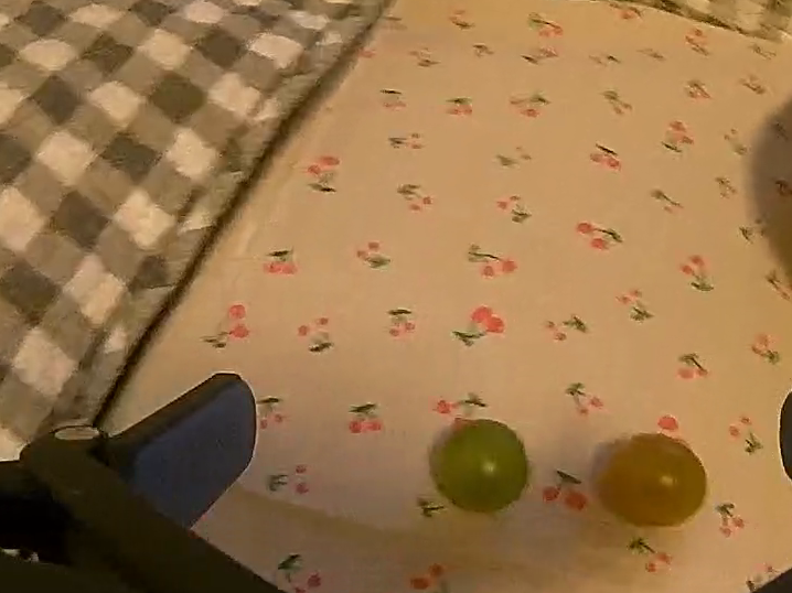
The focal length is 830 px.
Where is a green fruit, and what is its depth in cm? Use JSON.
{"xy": [480, 465], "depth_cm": 22.9}
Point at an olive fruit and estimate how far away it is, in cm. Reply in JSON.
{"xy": [650, 477], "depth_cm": 23.5}
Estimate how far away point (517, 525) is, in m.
0.24
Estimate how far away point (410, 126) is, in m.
0.35
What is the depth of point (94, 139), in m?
0.25
